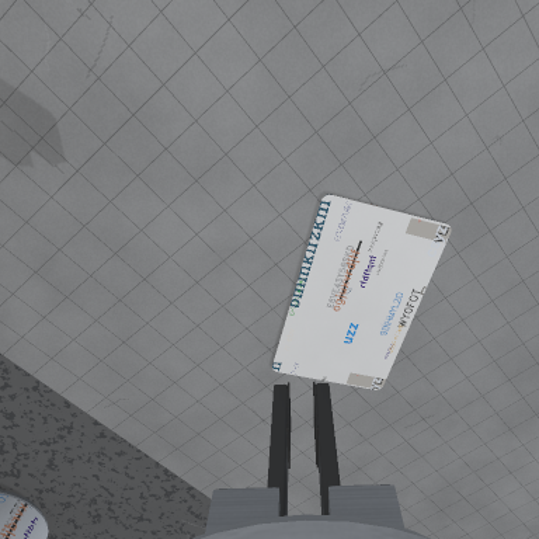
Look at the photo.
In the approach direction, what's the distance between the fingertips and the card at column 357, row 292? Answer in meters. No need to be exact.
~0.05 meters.
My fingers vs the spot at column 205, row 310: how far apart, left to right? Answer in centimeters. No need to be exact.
4 centimeters to the left.
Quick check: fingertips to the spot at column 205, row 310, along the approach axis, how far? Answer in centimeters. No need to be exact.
~5 centimeters.
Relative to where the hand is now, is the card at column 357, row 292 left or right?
Right.
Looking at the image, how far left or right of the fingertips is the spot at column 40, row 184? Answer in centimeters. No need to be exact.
9 centimeters to the left.
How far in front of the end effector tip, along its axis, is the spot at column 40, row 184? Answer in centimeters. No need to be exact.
~5 centimeters.
